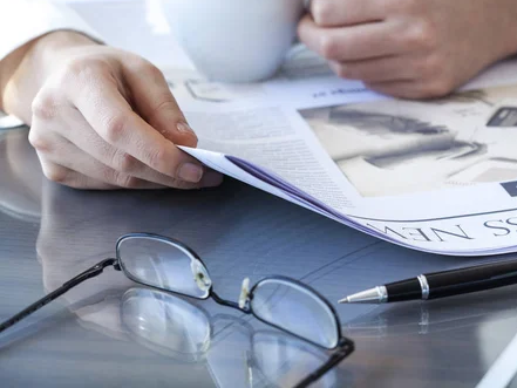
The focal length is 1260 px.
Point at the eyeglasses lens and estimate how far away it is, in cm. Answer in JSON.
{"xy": [163, 266], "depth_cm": 53.2}
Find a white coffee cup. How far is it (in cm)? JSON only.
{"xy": [232, 9], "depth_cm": 67.5}
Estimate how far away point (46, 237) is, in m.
0.574
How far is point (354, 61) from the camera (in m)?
0.706
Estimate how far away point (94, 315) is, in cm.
52.2
